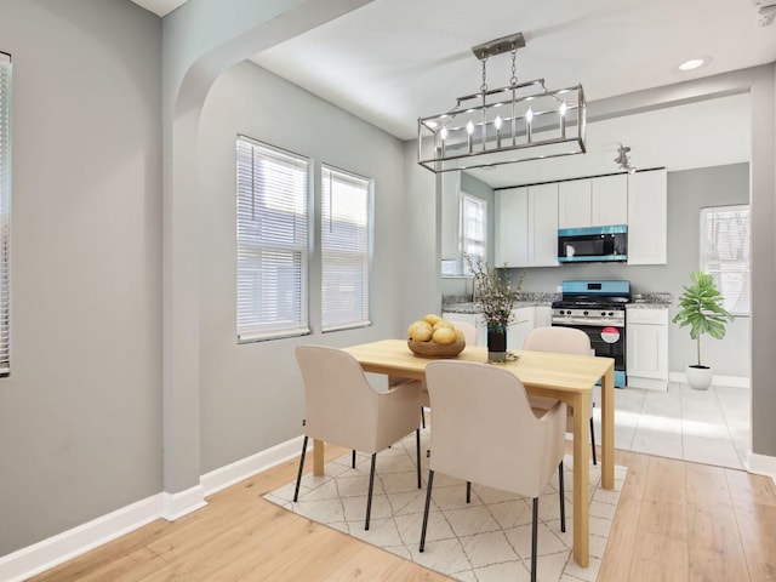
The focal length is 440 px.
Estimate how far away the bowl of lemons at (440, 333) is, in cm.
238.9
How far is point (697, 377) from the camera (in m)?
4.73
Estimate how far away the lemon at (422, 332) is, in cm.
241.0
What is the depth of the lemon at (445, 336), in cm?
235.2
